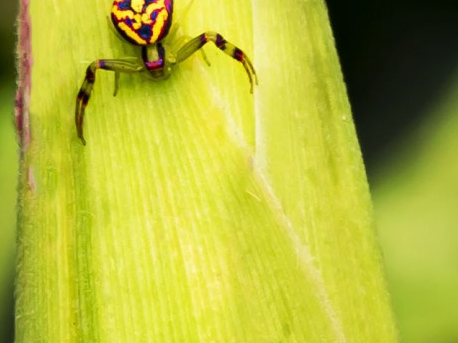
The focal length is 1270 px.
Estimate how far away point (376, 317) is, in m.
0.100
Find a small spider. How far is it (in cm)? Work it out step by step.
Pixel: (147, 34)
Edges: (87, 70), (217, 32)
Span in the image = √((217 − 87)² + (70 − 32)²) = 135 px
True span ≈ 1.0 cm
Depth = focal length × true span ÷ span in the image = 1270 × 1.0 ÷ 135 = 9.4 cm
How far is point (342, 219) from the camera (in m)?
0.100
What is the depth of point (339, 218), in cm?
10.0
